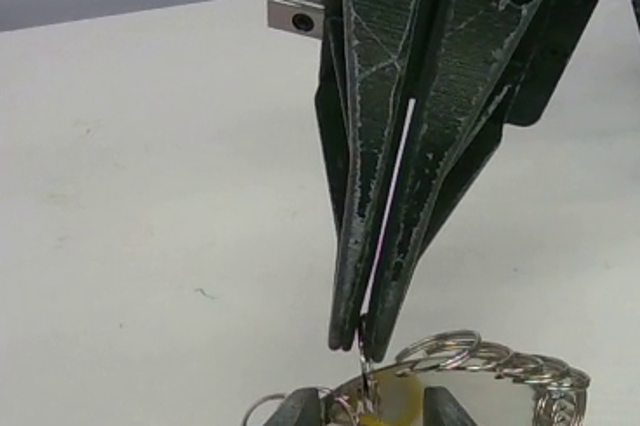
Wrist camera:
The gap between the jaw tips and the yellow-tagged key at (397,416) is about 0.016 metres.
